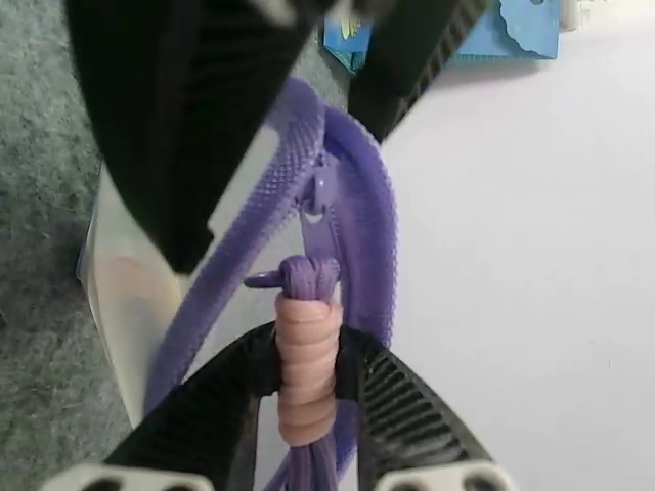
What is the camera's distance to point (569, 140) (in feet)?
1.382

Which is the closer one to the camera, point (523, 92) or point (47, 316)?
point (47, 316)

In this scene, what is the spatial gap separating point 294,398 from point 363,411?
2.7cm

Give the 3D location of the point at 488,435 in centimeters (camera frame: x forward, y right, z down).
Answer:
(40.2, 14.3, 16.7)

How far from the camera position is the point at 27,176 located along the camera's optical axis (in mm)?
241

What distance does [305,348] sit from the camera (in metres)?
0.107

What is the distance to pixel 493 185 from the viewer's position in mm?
439

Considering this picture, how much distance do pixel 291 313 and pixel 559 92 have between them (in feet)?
1.385

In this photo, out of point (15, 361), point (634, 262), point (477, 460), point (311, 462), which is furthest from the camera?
point (634, 262)

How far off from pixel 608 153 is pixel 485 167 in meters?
0.101

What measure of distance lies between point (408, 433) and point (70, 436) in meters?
0.269

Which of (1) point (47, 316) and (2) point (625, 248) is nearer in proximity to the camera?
(1) point (47, 316)

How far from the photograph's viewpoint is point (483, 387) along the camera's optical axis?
16.22 inches

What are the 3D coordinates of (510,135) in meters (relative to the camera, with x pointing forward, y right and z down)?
(0.440, 0.177, -0.101)

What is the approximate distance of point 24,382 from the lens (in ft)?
0.823

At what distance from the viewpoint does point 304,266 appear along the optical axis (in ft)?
0.355

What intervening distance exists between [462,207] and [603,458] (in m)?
0.240

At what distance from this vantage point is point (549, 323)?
406mm

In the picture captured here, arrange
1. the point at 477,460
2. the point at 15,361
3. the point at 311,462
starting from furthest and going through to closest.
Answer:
1. the point at 15,361
2. the point at 311,462
3. the point at 477,460

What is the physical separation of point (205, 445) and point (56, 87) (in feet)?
0.791

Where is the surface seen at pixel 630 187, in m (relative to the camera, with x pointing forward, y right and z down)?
(0.400, 0.265, -0.047)

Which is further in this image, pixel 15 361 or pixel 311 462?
pixel 15 361

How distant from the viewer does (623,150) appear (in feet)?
1.329
